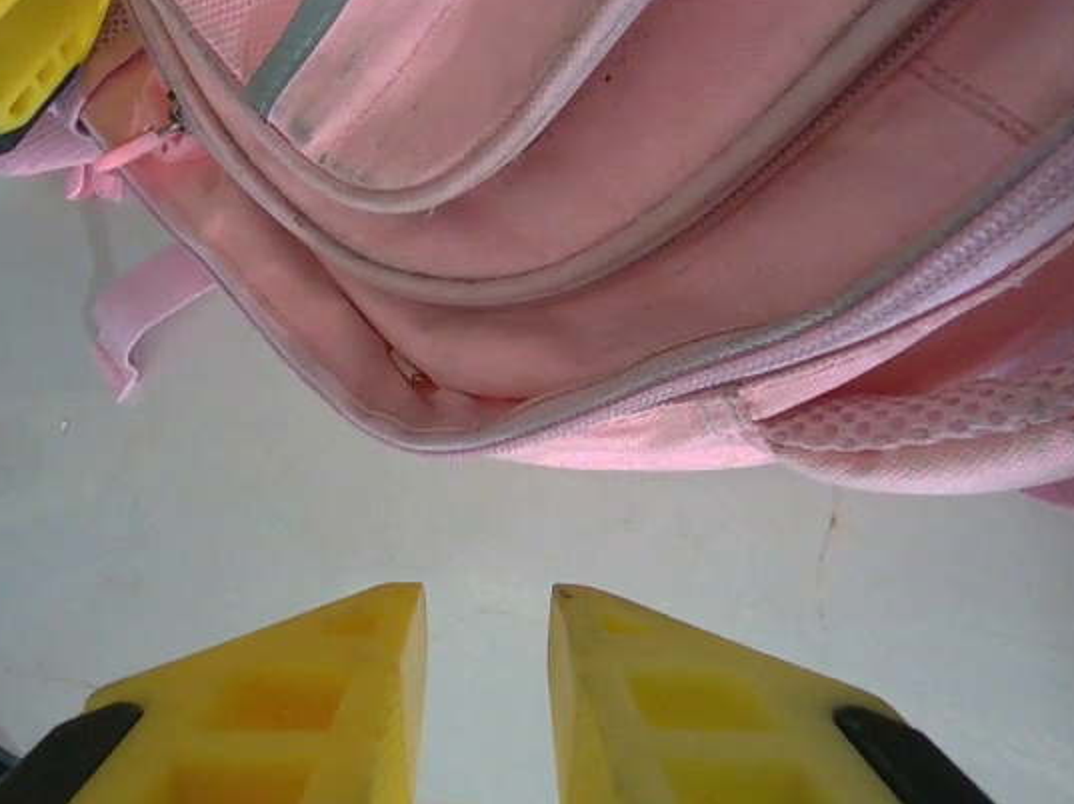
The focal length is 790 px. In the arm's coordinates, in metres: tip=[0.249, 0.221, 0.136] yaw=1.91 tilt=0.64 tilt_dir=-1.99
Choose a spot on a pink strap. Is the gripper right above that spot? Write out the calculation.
Pink strap: at (171, 281)
Spot straight below the gripper: (710, 458)
Error right in the image: about -0.198 m
Error up in the image: about 0.048 m
Image right, in the arm's axes = (cos(yaw), sin(yaw)) = (cos(1.91), sin(1.91)) = (-0.333, 0.943)
Image up, in the arm's axes = (-sin(yaw), cos(yaw)) = (-0.943, -0.333)
Move = error right * image right + error up * image up = -0.198 * (-0.333, 0.943) + 0.048 * (-0.943, -0.333) = (0.021, -0.203) m
New position = tip + move = (0.249, 0.221) + (0.021, -0.203) = (0.270, 0.018) m
Distance to move = sqrt(0.021^2 + (-0.203)^2) = 0.204 m
Lined up (within 0.02 m)? 0.204 >= 0.02, so no
